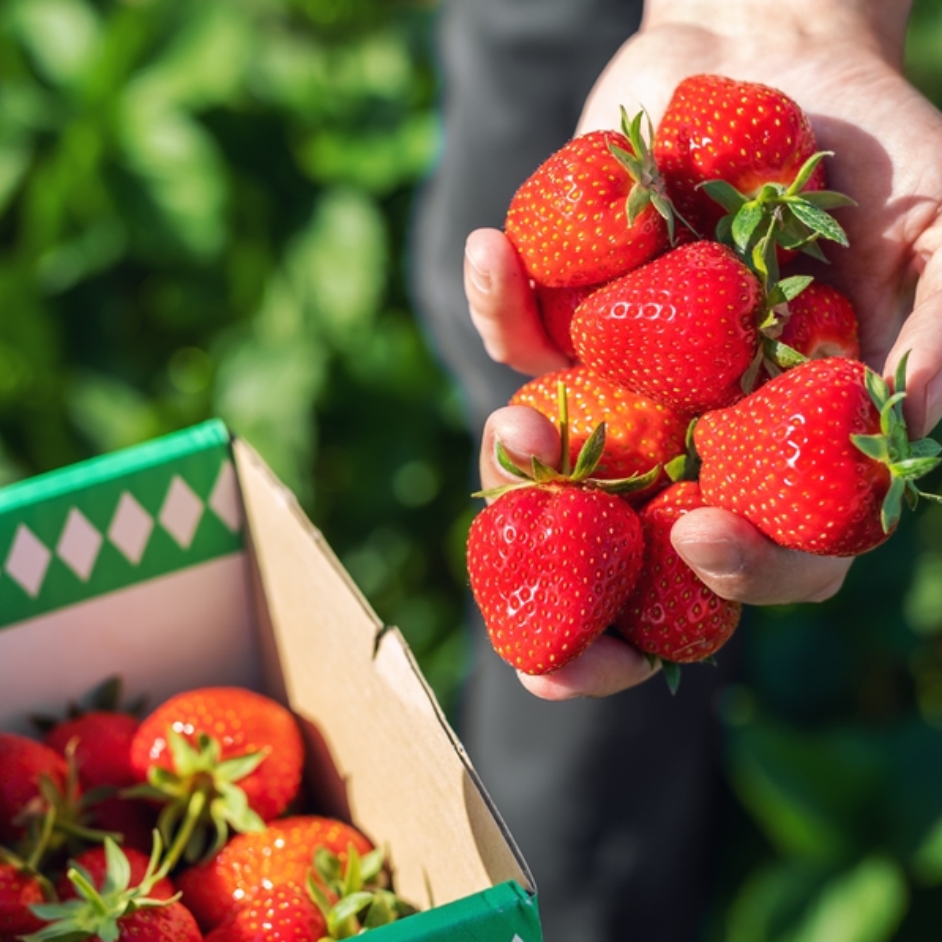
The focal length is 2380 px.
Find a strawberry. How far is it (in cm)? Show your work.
Pixel: (818, 456)
Edge pixels: (695, 456), (938, 459)
Apparent size = sqrt((938 - 695)^2 + (459 - 456)^2) = 243 px
Physical size ≈ 4.7 cm
Distance = focal length * physical size / apparent size = 2380 * 4.7 / 243 = 46.0 cm
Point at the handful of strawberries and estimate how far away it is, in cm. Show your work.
Pixel: (685, 382)
Edge pixels: (633, 642), (747, 84)
Apparent size = sqrt((747 - 633)^2 + (642 - 84)^2) = 570 px
Physical size ≈ 11.8 cm
Distance = focal length * physical size / apparent size = 2380 * 11.8 / 570 = 49.3 cm
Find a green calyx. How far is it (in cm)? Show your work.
Pixel: (565, 466)
Edge pixels: (499, 464), (660, 467)
Apparent size = sqrt((660 - 499)^2 + (467 - 464)^2) = 161 px
Physical size ≈ 3.3 cm
Distance = focal length * physical size / apparent size = 2380 * 3.3 / 161 = 48.8 cm
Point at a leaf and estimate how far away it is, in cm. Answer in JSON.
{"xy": [835, 938], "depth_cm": 70.7}
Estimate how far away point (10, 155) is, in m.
0.829
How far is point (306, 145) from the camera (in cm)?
83.7
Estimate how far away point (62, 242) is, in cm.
82.8
